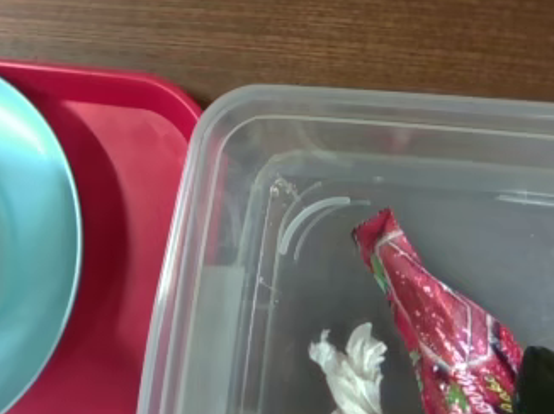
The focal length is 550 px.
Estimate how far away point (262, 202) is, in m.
0.243
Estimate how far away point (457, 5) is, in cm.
25.7
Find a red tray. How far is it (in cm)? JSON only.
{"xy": [121, 114], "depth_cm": 26.6}
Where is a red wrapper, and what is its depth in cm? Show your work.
Position in the image: (461, 343)
Endpoints: (412, 360), (500, 325)
Size in pixels = √((500 - 412)² + (360 - 325)²) = 95 px
Real size ≈ 3.7 cm
Distance = focal length × real size / size in pixels = 550 × 3.7 / 95 = 21.4 cm
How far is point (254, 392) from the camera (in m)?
0.237
